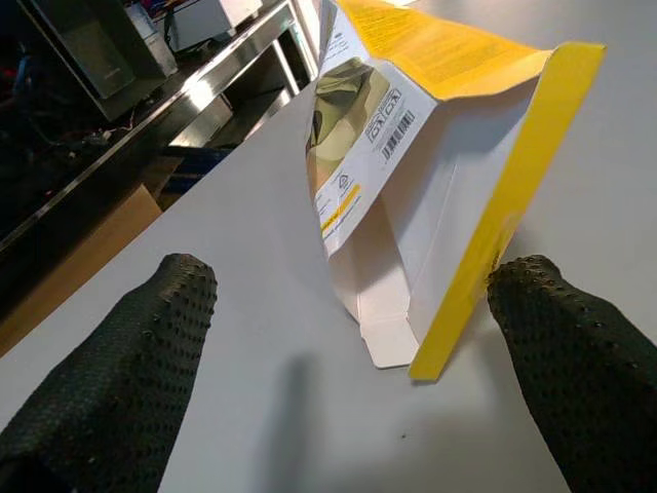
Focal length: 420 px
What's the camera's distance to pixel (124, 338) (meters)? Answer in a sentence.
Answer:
Relative to the camera, pixel (124, 338) sits at a depth of 0.066 m.
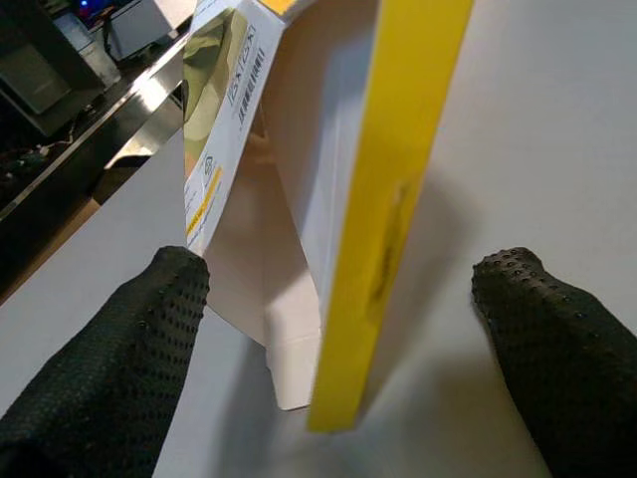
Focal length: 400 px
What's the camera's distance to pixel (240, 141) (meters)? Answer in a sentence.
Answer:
Relative to the camera, pixel (240, 141) sits at a depth of 0.095 m.
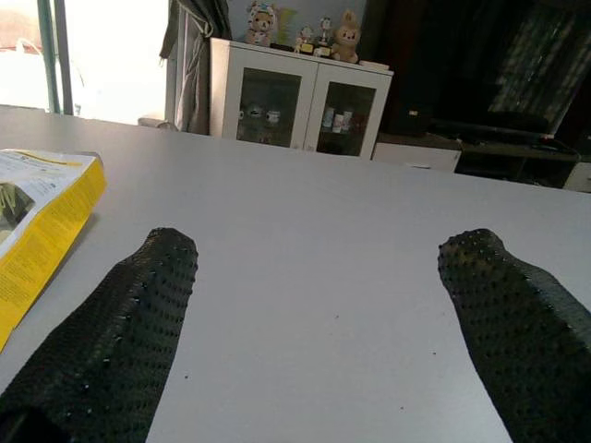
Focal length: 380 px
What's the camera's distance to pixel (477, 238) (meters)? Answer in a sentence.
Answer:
Relative to the camera, pixel (477, 238) sits at a depth of 0.091 m.
